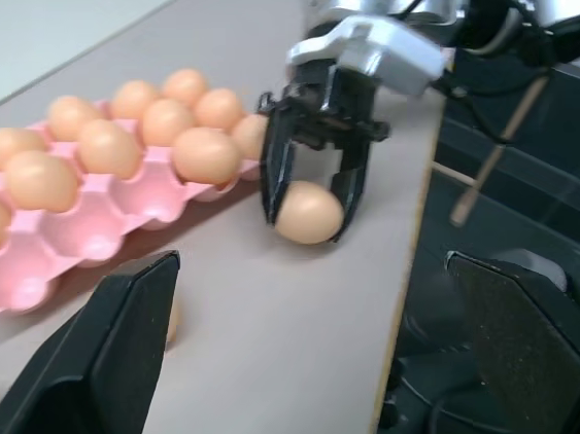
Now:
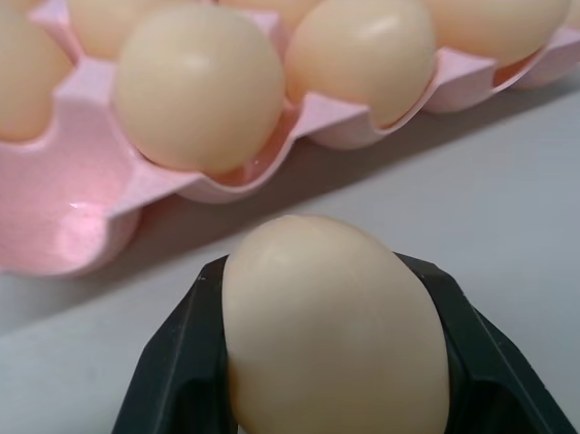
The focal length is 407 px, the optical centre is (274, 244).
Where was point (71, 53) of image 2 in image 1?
[8, 208]
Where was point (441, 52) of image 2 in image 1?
[187, 184]
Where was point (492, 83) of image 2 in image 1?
[217, 191]
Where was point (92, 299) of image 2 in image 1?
[40, 321]
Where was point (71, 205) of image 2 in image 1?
[22, 280]
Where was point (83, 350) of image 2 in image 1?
[41, 342]
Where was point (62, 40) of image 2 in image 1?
[2, 201]
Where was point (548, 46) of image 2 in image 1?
[239, 171]
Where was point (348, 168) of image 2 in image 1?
[161, 238]
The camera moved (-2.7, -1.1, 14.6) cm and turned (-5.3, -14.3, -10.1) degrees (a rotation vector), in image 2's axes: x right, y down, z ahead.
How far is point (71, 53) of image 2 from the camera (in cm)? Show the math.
Same point in image 1: (8, 208)
Lens distortion: small
With the camera's turn undone = (8, 208) rotated by (5.3, 14.3, 10.1) degrees = (144, 143)
Disparity in y = 143 - 53 = 90 px
Pixels from centre = 143 - 244 = -101 px
Depth = (focal length · move down - pixels from centre · move ahead) / disparity = (407 · (-1.1) - (-101) · 14.6) / 90 = (-447.7 - (-1474.6)) / 90 = 1026.9 / 90 = 11.4 cm
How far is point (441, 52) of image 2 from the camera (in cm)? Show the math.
Same point in image 1: (187, 184)
Lens distortion: small
With the camera's turn undone = (187, 184) rotated by (5.3, 14.3, 10.1) degrees = (304, 141)
Disparity in x = 304 - 441 = -137 px
Pixels from centre = 304 - 274 = 30 px
Depth = (focal length · move right - pixels from centre · move ahead) / disparity = (407 · (-2.7) - 30 · 14.6) / (-137) = (-1098.9 - 438) / (-137) = -1536.9 / (-137) = 11.2 cm
